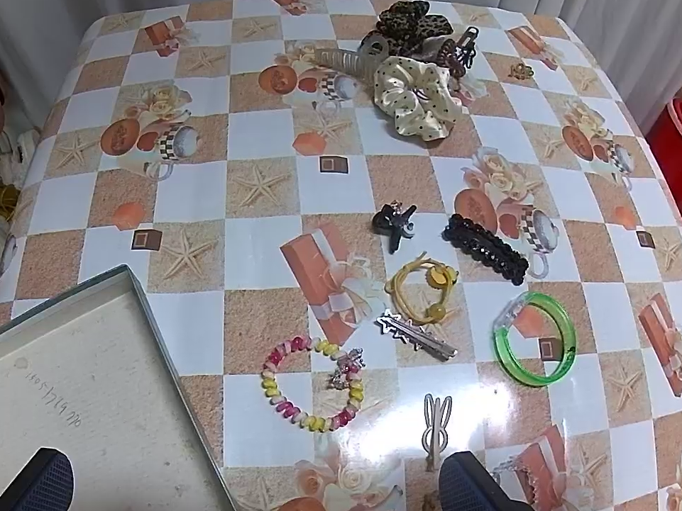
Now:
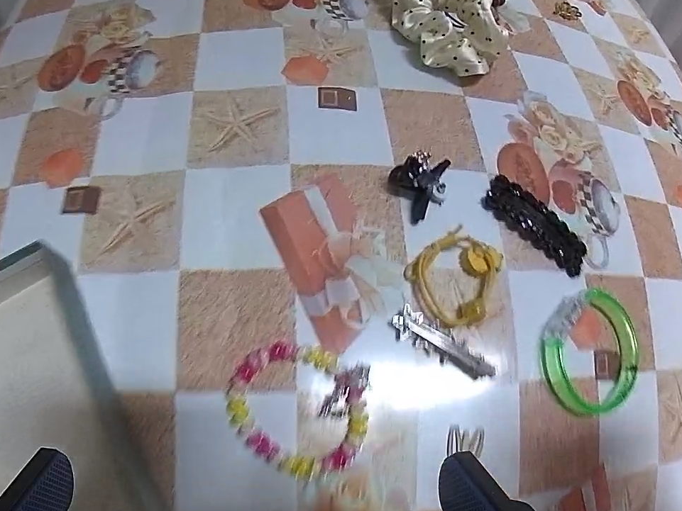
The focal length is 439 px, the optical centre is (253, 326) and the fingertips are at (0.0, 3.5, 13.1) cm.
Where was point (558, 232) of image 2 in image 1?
[503, 253]
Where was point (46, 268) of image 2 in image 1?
[124, 288]
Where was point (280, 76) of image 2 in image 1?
[291, 149]
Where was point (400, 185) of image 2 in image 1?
[380, 226]
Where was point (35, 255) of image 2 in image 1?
[118, 276]
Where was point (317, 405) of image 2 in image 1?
[326, 380]
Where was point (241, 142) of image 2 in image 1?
[264, 199]
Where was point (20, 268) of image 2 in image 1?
[102, 287]
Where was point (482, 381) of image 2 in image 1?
[447, 362]
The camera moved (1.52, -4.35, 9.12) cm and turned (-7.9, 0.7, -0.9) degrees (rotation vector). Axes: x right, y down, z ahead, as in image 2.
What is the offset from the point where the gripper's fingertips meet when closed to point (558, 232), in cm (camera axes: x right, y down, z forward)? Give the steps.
Same point in image 1: (503, 253)
Lens distortion: too large to triangulate
Depth ≈ 22.6 cm
Right of the camera ≈ 19.4 cm
Down from the camera ≈ -6.0 cm
From the fingertips = (right, down, depth) - fingertips = (19.4, -6.0, 22.6) - (0.0, 3.5, 13.1) = (19.4, -9.5, 9.5) cm
Between the fingers? no
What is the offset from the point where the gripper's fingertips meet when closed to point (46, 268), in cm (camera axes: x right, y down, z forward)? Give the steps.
Same point in image 1: (124, 288)
Lens distortion: too large to triangulate
Depth ≈ 23.4 cm
Right of the camera ≈ -12.1 cm
Down from the camera ≈ -3.4 cm
From the fingertips = (right, down, depth) - fingertips = (-12.1, -3.4, 23.4) - (0.0, 3.5, 13.1) = (-12.1, -6.9, 10.3) cm
Between the fingers? no
